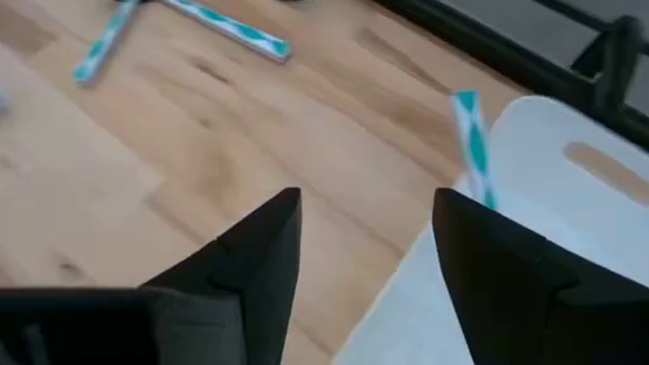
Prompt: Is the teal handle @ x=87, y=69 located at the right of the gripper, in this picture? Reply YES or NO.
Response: NO

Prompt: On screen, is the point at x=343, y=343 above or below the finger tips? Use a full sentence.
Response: In the image, the point at x=343, y=343 is below the finger tips.

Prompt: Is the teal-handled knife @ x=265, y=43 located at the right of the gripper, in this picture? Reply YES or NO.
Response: NO

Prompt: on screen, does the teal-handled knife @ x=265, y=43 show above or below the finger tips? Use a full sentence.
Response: The teal-handled knife @ x=265, y=43 appears above the finger tips in the picture.

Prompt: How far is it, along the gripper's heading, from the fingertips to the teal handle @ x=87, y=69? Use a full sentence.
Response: Moving straight along its axis, the tool tip reaches the level of the teal handle @ x=87, y=69 after 0.200 meters.

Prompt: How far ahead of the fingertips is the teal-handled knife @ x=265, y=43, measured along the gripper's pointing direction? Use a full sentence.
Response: Along the gripper's pointing direction, the teal-handled knife @ x=265, y=43 lies ahead of the fingertips by 0.233 meters.

